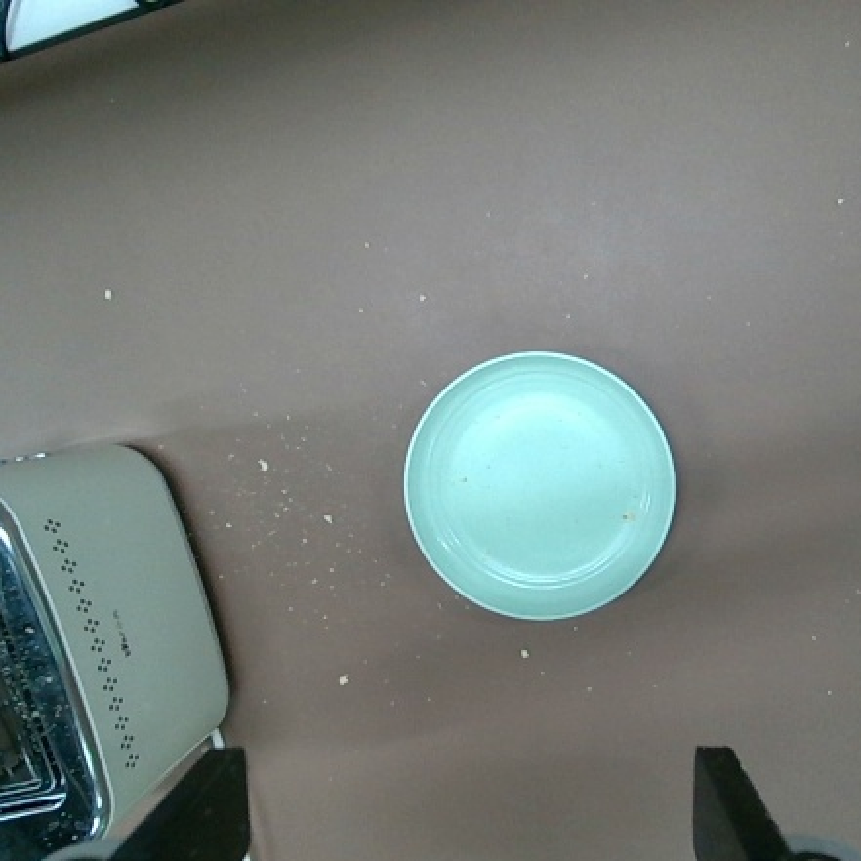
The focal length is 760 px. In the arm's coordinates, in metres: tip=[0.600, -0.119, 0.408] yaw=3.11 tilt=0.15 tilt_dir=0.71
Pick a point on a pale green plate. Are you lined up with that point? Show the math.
Pale green plate: at (539, 483)
Going straight down, the gripper lands at: (567, 458)
Error right in the picture ≈ -0.021 m
Error up in the picture ≈ -0.019 m
Picture right, in the arm's axes = (cos(yaw), sin(yaw)) = (cos(3.11), sin(3.11)) = (-1.000, 0.032)
Picture up, in the arm's axes = (-sin(yaw), cos(yaw)) = (-0.032, -1.000)
Move = error right * picture right + error up * picture up = -0.021 * (-1.000, 0.032) + (-0.019) * (-0.032, -1.000) = (0.022, 0.018) m
Target = tip + move = (0.600, -0.119) + (0.022, 0.018) = (0.622, -0.101) m
Length of the move = sqrt(0.022^2 + 0.018^2) = 0.028 m
Lined up (within 0.02 m)? 0.028 >= 0.02, so no
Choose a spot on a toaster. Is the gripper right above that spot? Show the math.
Toaster: at (43, 574)
Going straight down, the gripper lands at: (567, 458)
Error right in the picture ≈ -0.297 m
Error up in the picture ≈ -0.039 m
Picture right, in the arm's axes = (cos(yaw), sin(yaw)) = (cos(3.11), sin(3.11)) = (-1.000, 0.032)
Picture up, in the arm's axes = (-sin(yaw), cos(yaw)) = (-0.032, -1.000)
Move = error right * picture right + error up * picture up = -0.297 * (-1.000, 0.032) + (-0.039) * (-0.032, -1.000) = (0.298, 0.029) m
Target = tip + move = (0.600, -0.119) + (0.298, 0.029) = (0.898, -0.090) m
Length of the move = sqrt(0.298^2 + 0.029^2) = 0.299 m
Lined up (within 0.02 m)? 0.299 >= 0.02, so no
